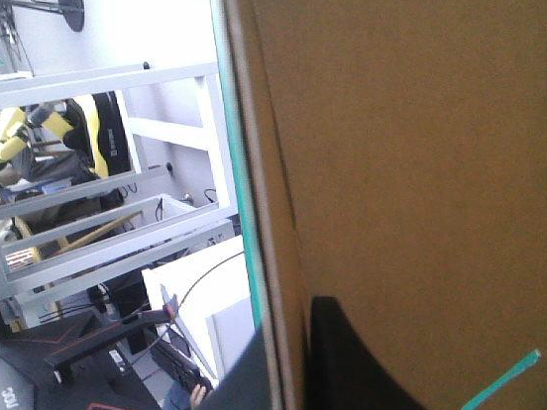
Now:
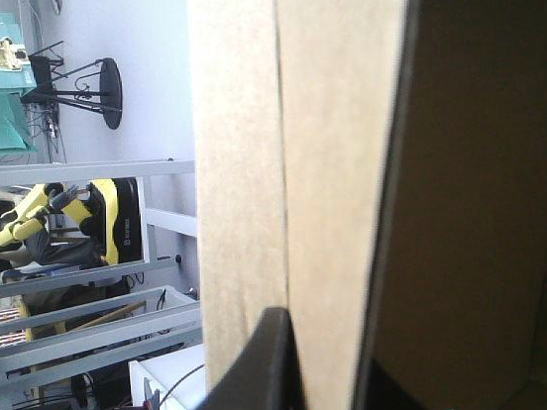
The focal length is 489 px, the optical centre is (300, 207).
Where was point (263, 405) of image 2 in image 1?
on the gripper
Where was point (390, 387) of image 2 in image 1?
on the gripper
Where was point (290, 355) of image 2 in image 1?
on the gripper
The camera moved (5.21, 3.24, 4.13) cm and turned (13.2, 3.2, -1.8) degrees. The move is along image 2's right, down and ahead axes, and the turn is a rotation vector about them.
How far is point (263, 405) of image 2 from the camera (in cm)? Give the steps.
Same point in image 1: it moves with the camera, so can't triangulate
Depth ≈ 7.4 cm
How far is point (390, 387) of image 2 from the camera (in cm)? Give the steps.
Same point in image 1: it moves with the camera, so can't triangulate
Depth ≈ 8.0 cm
